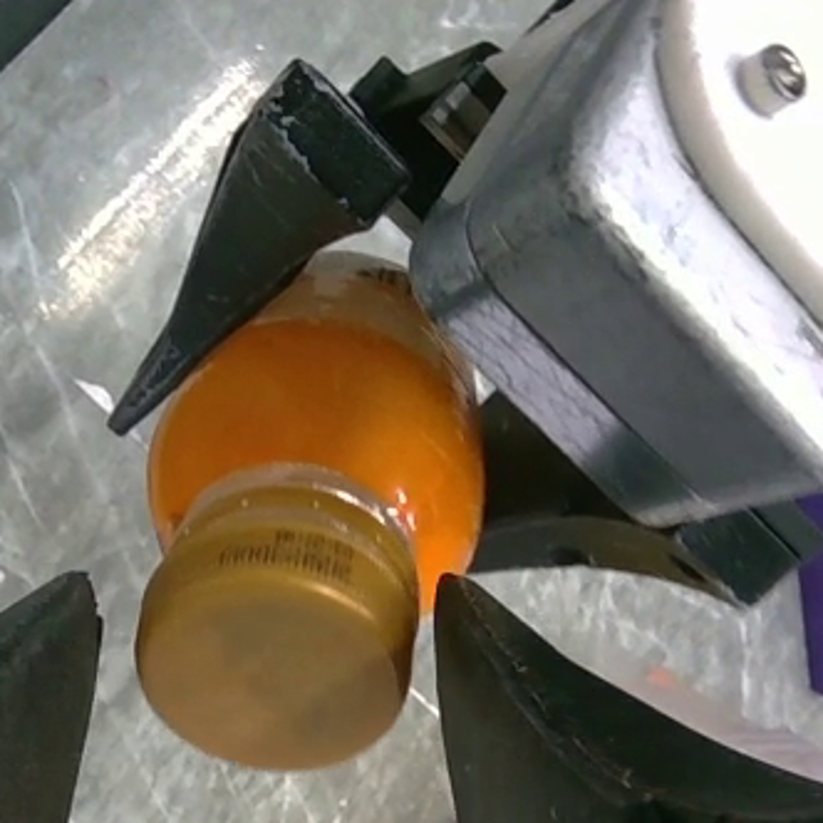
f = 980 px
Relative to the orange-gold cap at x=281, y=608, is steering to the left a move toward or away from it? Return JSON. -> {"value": "toward"}
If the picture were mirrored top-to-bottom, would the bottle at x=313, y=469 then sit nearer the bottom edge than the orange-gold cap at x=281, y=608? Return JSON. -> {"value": "yes"}
